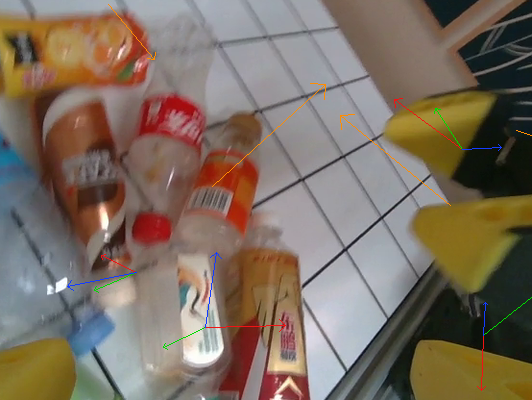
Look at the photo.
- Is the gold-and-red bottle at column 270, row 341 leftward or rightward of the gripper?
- Right.
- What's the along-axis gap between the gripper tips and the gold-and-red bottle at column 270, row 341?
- 5.8 inches.
